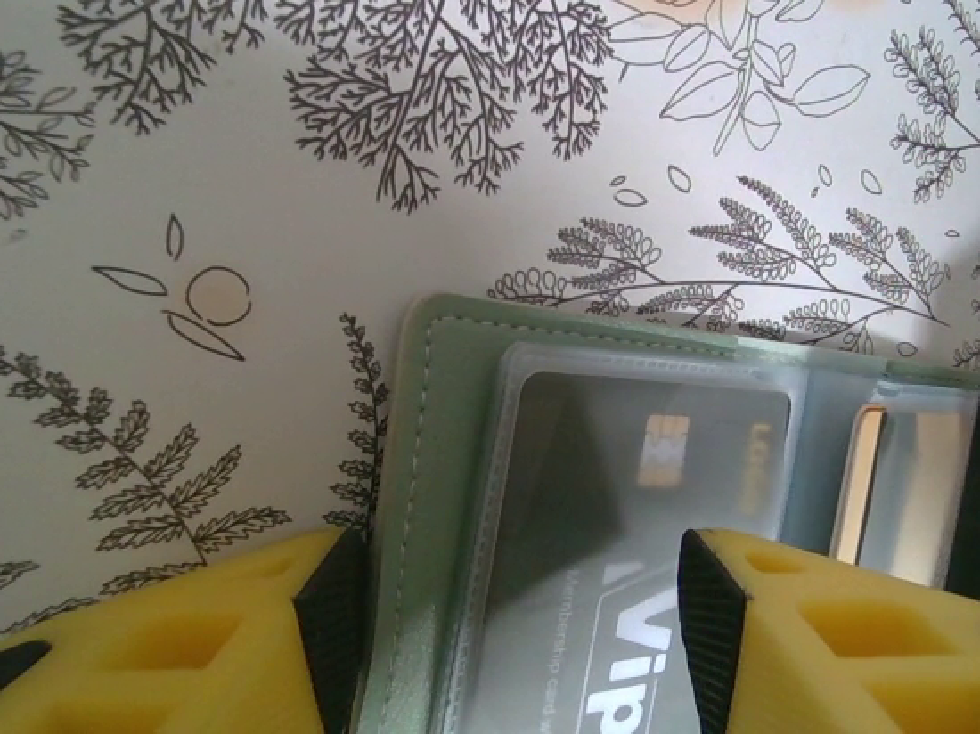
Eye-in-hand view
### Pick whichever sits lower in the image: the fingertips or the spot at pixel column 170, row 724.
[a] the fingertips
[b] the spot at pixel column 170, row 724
[b]

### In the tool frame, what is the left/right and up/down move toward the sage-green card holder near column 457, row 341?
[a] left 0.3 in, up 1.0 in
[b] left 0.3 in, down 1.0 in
[a]

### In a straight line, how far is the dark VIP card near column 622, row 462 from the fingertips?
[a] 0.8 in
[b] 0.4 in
[a]

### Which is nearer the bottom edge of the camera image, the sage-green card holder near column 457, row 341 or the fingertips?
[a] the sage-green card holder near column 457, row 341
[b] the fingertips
[b]

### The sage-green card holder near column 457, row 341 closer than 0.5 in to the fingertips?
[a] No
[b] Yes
[a]

